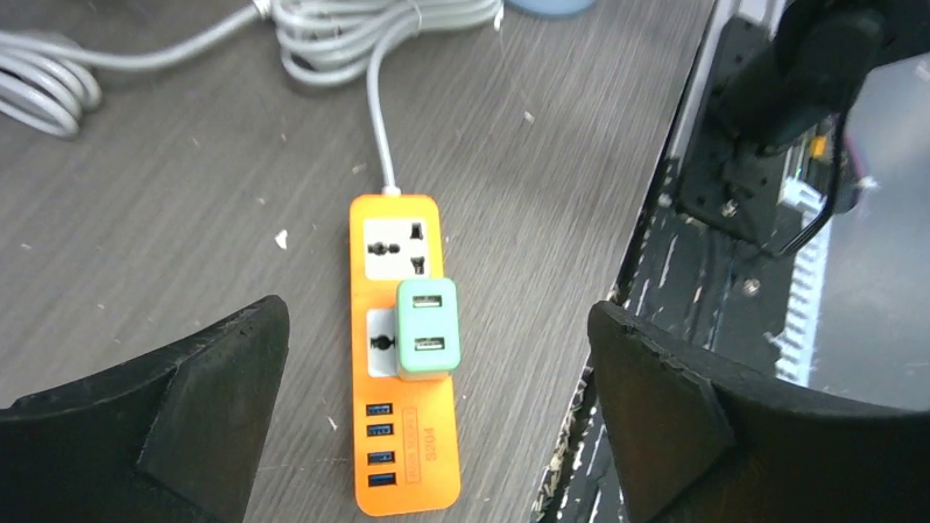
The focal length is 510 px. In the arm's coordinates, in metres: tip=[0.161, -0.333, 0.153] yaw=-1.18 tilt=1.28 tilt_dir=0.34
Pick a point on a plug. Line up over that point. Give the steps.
Plug: at (429, 350)
Spot straight below the gripper: (413, 349)
Gap right in the picture ≈ 0.007 m
Gap up in the picture ≈ 0.000 m
Picture right, in the arm's axes = (cos(yaw), sin(yaw)) = (cos(-1.18), sin(-1.18)) = (0.381, -0.925)
Picture up, in the arm's axes = (-sin(yaw), cos(yaw)) = (0.925, 0.381)
Move = gap right × picture right + gap up × picture up = 0.007 × (0.381, -0.925) + 0.000 × (0.925, 0.381) = (0.003, -0.006) m
Goal = tip + move = (0.161, -0.333) + (0.003, -0.006) = (0.164, -0.339) m
Distance to move = √(0.003² + (-0.006)²) = 0.007 m
Lined up before moving (within 0.02 m)? 0.007 < 0.02, so yes
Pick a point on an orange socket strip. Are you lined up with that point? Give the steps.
Orange socket strip: at (406, 437)
Spot straight below the gripper: (413, 349)
Gap right in the picture ≈ 0.002 m
Gap up in the picture ≈ -0.031 m
Picture right, in the arm's axes = (cos(yaw), sin(yaw)) = (cos(-1.18), sin(-1.18)) = (0.381, -0.925)
Picture up, in the arm's axes = (-sin(yaw), cos(yaw)) = (0.925, 0.381)
Move = gap right × picture right + gap up × picture up = 0.002 × (0.381, -0.925) + (-0.031) × (0.925, 0.381) = (-0.028, -0.014) m
Goal = tip + move = (0.161, -0.333) + (-0.028, -0.014) = (0.133, -0.347) m
Distance to move = √((-0.028)² + (-0.014)²) = 0.031 m
Lined up (within 0.02 m)? 0.031 ≥ 0.02, so no
